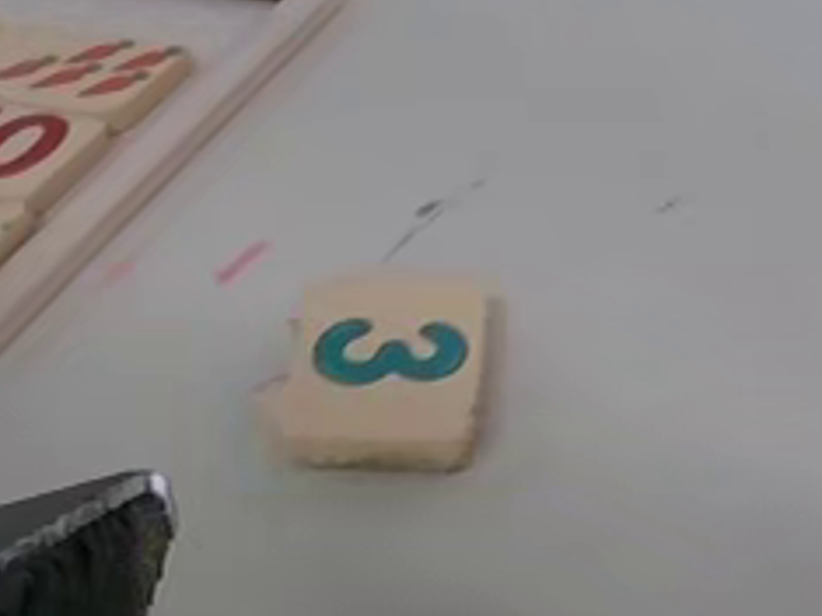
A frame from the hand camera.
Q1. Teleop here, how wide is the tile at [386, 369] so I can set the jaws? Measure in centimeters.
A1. Looks like 2.7 cm.

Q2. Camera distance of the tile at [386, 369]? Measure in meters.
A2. About 0.186 m.

